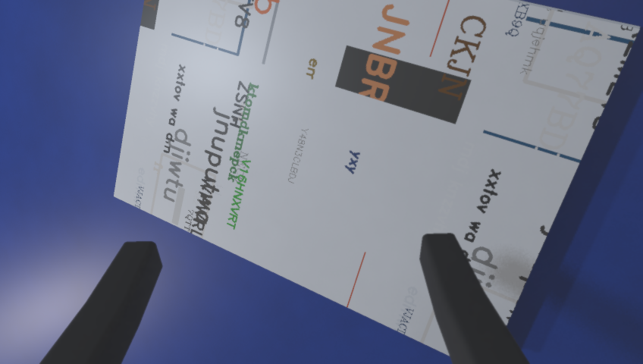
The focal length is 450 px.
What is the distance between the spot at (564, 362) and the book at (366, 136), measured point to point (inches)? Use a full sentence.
The vector from the spot at (564, 362) to the book at (366, 136) has a length of 5.3 inches.
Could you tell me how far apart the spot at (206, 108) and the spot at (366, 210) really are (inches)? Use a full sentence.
A string stretched from the spot at (206, 108) to the spot at (366, 210) would measure 3.9 inches.
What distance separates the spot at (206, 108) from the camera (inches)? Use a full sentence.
The estimated depth of the spot at (206, 108) from the camera is 9.4 inches.
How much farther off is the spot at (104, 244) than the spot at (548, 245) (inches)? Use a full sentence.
Along the viewing axis, the spot at (104, 244) lies beyond the spot at (548, 245) by 4.0 inches.
